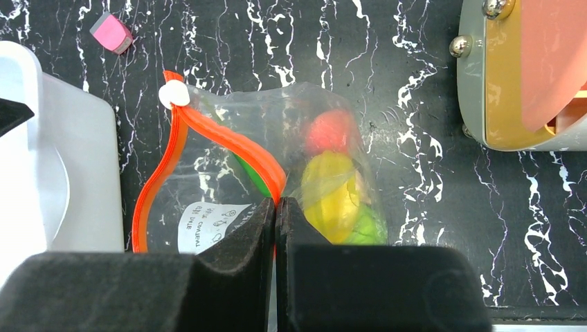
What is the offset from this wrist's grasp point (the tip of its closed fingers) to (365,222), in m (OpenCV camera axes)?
(0.083, 0.039, 0.164)

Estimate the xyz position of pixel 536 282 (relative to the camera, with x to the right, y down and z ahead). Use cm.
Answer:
(27.7, 13.0, 33.9)

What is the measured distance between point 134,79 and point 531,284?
1.925 feet

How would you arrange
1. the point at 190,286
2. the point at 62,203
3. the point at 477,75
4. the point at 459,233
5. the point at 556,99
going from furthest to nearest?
the point at 459,233
the point at 62,203
the point at 477,75
the point at 556,99
the point at 190,286

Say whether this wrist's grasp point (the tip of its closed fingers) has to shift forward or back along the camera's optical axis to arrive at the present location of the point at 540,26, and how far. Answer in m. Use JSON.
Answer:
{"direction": "forward", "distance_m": 0.027}

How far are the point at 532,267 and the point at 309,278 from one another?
418 mm

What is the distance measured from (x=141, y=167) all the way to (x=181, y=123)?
1.003 ft

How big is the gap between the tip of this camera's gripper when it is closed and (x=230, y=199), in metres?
0.277

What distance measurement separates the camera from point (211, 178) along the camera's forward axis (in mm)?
418

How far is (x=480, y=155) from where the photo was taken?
1.168 feet

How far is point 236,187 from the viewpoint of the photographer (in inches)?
16.22

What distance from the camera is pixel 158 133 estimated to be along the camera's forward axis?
17.18 inches

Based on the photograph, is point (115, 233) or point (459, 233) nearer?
point (459, 233)

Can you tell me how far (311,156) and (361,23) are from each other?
0.632 feet

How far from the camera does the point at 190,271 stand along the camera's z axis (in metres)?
0.039

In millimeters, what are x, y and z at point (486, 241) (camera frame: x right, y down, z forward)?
(227, 85, 350)

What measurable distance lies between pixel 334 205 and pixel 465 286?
10.32 inches

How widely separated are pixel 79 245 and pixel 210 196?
16.1cm

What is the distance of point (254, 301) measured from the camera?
0.248 feet

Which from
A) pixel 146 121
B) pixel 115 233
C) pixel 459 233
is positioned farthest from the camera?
pixel 146 121

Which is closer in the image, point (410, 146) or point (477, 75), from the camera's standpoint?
point (477, 75)

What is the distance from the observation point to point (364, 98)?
1.262 feet

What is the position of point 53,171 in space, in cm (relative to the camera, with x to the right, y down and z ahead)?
(-25.3, 0.3, 31.3)

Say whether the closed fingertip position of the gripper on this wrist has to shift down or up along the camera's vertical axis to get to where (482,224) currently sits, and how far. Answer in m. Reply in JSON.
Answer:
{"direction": "down", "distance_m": 0.048}

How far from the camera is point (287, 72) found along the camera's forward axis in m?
0.405

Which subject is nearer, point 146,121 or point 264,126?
point 264,126

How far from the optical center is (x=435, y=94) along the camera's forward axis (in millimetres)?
369
